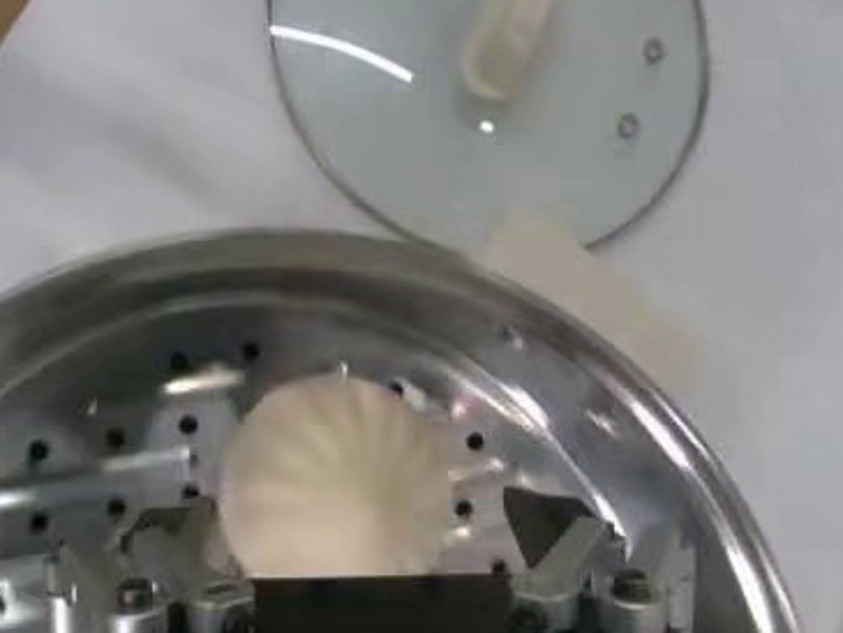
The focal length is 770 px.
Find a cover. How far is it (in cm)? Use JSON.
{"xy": [486, 56], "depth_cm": 41.7}
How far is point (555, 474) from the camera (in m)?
0.275
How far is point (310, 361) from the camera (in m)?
0.268
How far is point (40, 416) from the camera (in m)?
0.245
